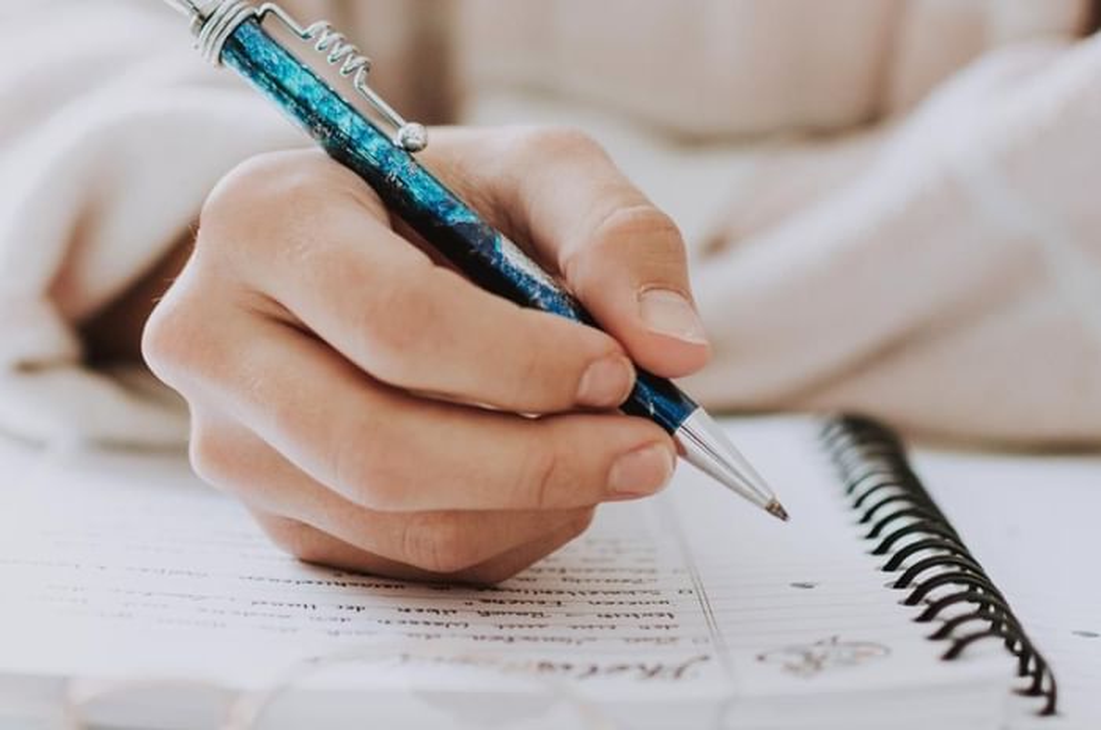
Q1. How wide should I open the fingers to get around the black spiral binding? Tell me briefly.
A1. About 0.015 meters across.

